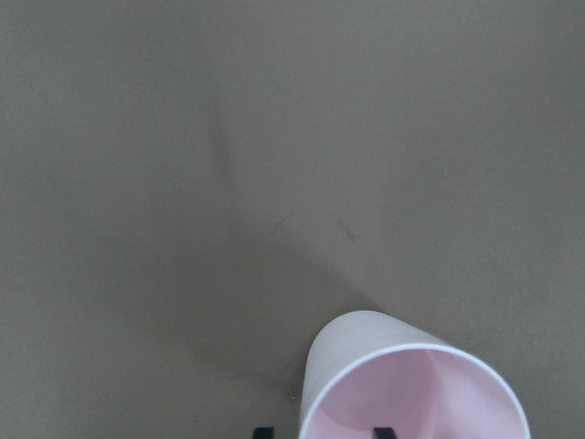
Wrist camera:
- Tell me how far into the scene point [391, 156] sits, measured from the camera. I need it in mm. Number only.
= 215
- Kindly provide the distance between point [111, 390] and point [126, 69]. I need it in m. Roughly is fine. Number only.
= 0.16
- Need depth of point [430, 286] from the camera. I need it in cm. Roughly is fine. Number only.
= 22
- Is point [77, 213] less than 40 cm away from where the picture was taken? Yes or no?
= yes
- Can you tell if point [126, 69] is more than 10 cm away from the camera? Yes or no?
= yes
